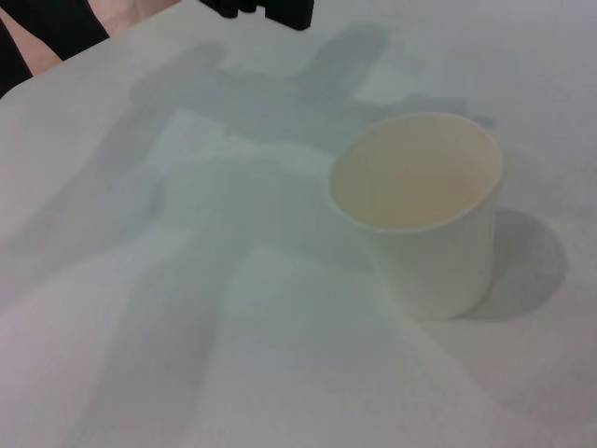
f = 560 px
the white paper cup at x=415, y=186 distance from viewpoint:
27.2 cm
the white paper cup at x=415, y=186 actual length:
9.4 cm
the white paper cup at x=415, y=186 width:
6.7 cm
